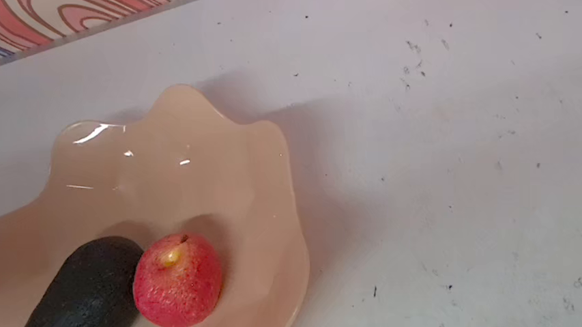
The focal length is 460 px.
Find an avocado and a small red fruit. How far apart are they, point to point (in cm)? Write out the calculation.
Avocado: at (82, 314), depth ≈ 30.2 cm
Small red fruit: at (178, 272), depth ≈ 30.3 cm
Offset in the image plane ≈ 6.8 cm
Depth offset = 30.3 − 30.2 = 0.1 cm
Distance = √(offset in the image plane² + depth offset²) = √(6.8² + 0.1²) = 6.8 cm
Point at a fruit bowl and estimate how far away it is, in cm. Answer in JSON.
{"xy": [174, 172], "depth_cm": 38.0}
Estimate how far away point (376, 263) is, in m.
0.312
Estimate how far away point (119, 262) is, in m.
0.321
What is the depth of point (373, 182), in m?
0.346
